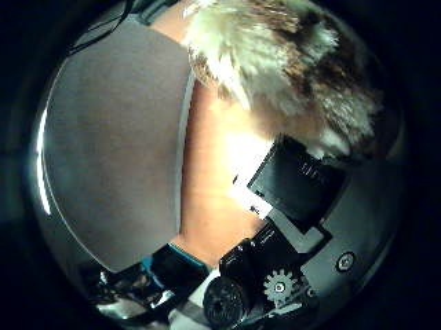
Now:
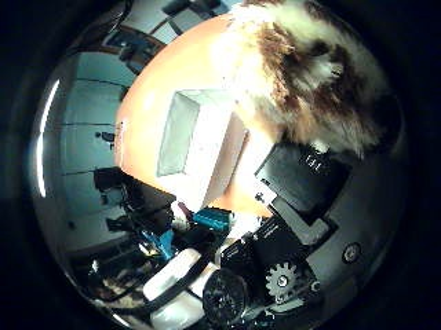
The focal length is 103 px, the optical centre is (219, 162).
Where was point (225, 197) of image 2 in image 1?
[184, 239]
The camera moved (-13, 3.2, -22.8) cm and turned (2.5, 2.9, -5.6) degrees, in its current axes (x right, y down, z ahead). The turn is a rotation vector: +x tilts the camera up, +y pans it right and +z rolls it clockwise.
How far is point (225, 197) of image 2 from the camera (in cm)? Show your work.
Match in image 1: (184, 239)
Lens distortion: too large to triangulate
Depth by eye: about 40.7 cm
